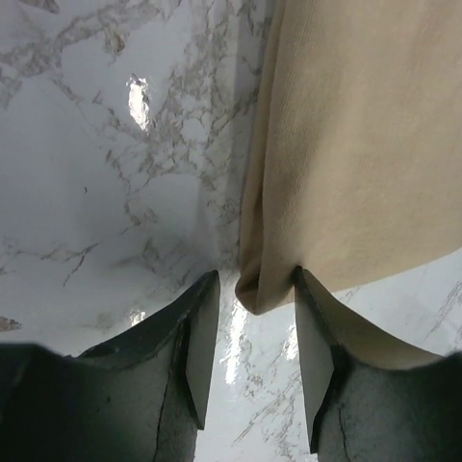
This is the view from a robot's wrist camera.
I need the distance between the fingertips and the tan cloth at (403, 110).
approximately 91 mm
